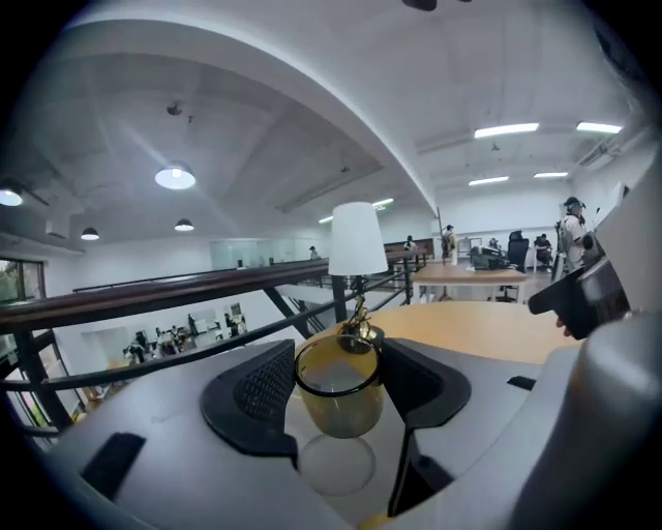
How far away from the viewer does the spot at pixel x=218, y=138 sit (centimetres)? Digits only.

216.9

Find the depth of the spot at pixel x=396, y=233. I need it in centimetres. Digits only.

629.5

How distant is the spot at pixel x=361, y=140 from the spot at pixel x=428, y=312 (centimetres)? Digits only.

161.7

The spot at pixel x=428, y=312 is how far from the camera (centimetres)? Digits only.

58.6

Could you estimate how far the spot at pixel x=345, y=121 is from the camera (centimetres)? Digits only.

106.7

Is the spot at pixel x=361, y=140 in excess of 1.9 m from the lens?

No.

